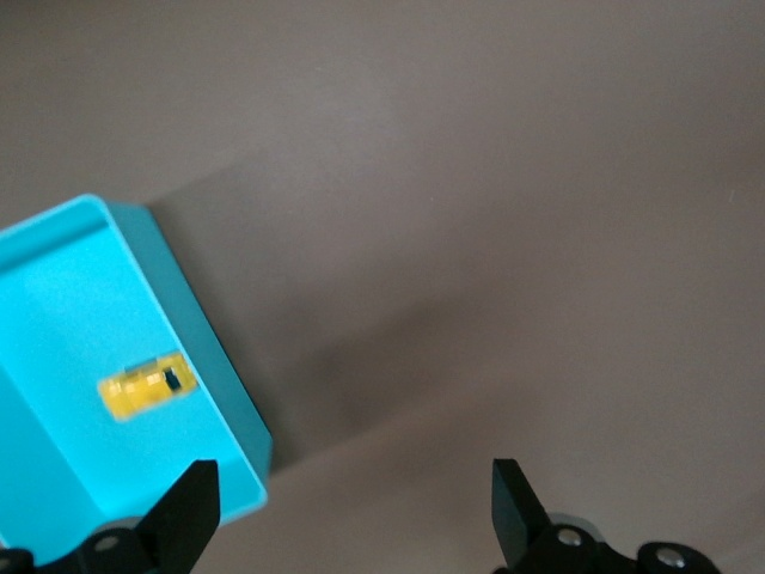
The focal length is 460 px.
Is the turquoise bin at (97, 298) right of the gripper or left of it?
left
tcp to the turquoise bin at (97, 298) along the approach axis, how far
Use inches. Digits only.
13.0
